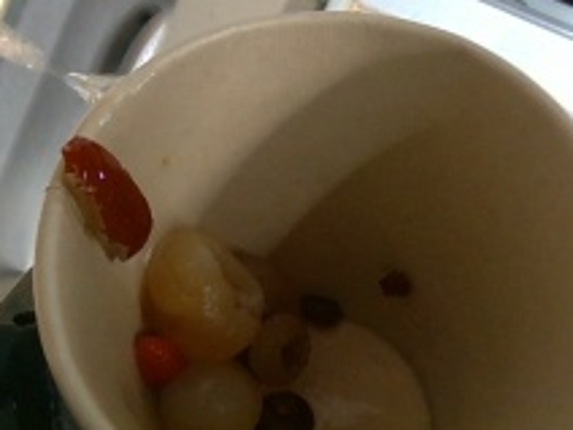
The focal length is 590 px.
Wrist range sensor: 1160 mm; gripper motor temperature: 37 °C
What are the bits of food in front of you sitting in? They are inside a pale, cream-coloured cup.
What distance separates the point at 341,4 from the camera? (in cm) 142
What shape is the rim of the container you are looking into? The rim is round.
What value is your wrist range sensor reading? 1160 mm
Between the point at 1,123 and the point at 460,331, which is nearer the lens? point at 460,331
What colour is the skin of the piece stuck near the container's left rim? Dark red
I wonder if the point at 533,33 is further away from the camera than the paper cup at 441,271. Yes.
